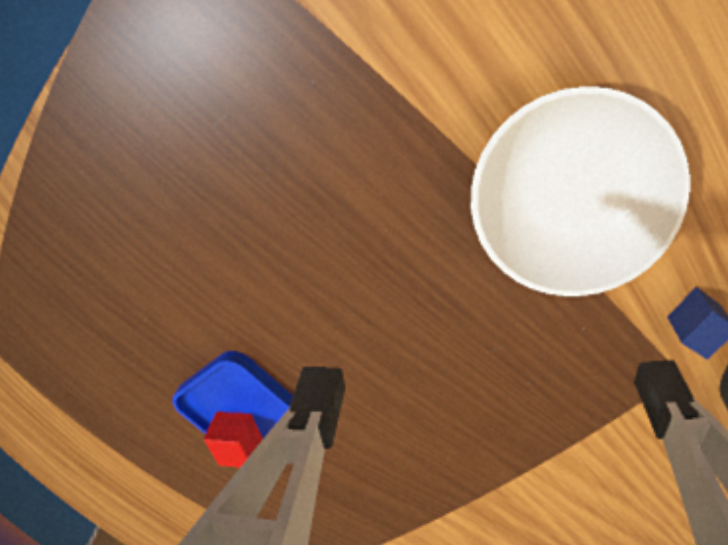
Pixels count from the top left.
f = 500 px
What's the depth to the tray at (232, 393)?
I'd say 36.3 cm.
What is the Euclidean distance between the cube at (701, 324) and point (483, 71)?
19.0 cm
Find the distance between the cube at (701, 324) and the camera.
About 23.9 cm.
Next, the distance between the bowl at (579, 191) and point (287, 475).
Roughly 33.7 cm in a straight line.
What is the distance between point (448, 208) and the tray at (232, 393), measured point to point?
About 21.7 cm.
What's the distance between point (511, 485) and point (589, 310)?
Around 18.7 cm, point to point.
